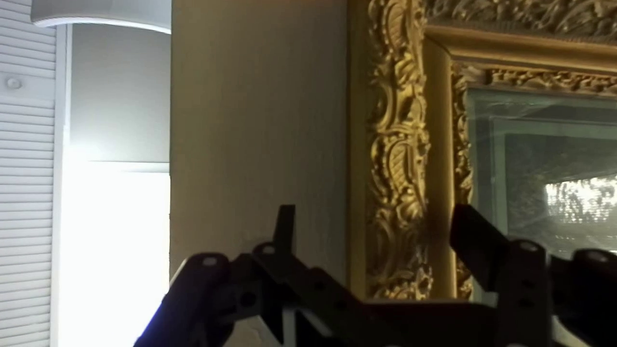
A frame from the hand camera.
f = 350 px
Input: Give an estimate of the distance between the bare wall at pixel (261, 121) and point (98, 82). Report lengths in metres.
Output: About 1.67 m
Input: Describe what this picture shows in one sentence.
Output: Black gripper parts reach up from the bottom in front of a plain wall and an ornate gold frame with a reflective glass pane, with a bright opening and white louvered slats at the left.
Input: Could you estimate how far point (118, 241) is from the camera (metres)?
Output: About 1.57 m
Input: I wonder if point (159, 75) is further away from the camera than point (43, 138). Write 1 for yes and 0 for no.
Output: 1
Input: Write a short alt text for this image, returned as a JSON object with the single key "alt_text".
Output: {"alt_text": "Ornate gold frame on a wall, seen behind black gripper parts, with bright light at the left"}
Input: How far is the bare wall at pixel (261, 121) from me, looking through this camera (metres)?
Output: About 0.19 m
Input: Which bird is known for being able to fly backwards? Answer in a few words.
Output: The hummingbird
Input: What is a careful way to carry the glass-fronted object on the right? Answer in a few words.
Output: Upright, supporting both sides
